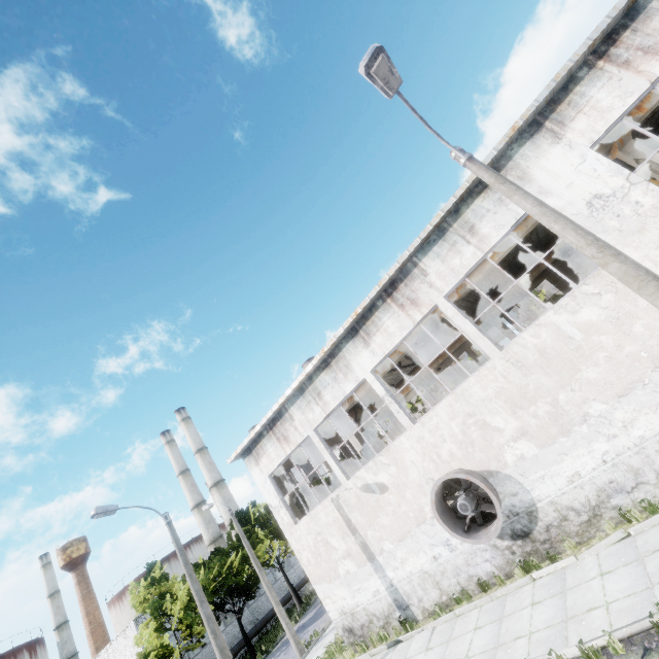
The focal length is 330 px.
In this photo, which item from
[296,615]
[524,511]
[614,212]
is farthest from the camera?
[296,615]

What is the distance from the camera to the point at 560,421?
981cm

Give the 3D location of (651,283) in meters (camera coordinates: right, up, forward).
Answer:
(5.22, 0.74, 5.34)

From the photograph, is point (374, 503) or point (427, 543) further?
point (374, 503)

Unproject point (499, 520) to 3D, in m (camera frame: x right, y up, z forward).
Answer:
(5.24, -5.87, 10.13)

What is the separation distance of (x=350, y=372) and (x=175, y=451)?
187 feet

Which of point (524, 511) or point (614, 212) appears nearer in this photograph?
point (614, 212)

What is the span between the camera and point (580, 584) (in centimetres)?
823

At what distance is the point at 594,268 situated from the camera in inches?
2854

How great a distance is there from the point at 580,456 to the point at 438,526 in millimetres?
5332

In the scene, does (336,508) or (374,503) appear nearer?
(374,503)

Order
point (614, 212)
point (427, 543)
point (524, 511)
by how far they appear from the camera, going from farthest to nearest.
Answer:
1. point (427, 543)
2. point (524, 511)
3. point (614, 212)

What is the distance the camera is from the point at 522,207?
21.2 ft

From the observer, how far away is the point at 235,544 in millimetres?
29922

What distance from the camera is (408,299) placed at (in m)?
12.4

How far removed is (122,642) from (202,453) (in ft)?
88.1

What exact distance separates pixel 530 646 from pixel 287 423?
1100 cm

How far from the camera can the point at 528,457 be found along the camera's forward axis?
1028cm

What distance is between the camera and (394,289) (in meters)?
12.7

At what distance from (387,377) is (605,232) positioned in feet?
64.5

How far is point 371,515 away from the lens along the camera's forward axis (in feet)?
44.0

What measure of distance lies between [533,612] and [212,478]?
5242cm

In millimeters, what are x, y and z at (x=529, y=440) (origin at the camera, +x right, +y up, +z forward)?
(6240, -3449, 10266)
